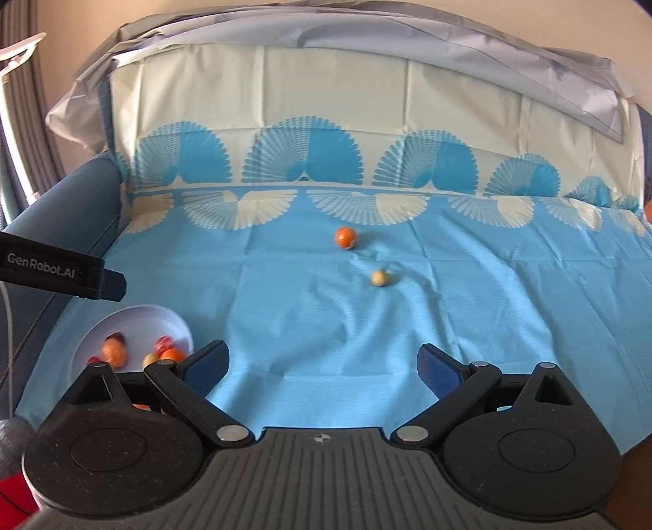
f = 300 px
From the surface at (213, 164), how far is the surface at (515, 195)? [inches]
Roughly 30.6 inches in a straight line.

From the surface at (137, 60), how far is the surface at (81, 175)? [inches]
Roughly 12.1 inches in a straight line.

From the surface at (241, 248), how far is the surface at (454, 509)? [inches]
Roughly 21.2 inches in a straight line.

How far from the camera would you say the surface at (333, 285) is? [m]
0.464 metres.

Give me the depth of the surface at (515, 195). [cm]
Close to 69.3 centimetres.

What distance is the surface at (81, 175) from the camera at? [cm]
It's roughly 52.2 centimetres from the lens.

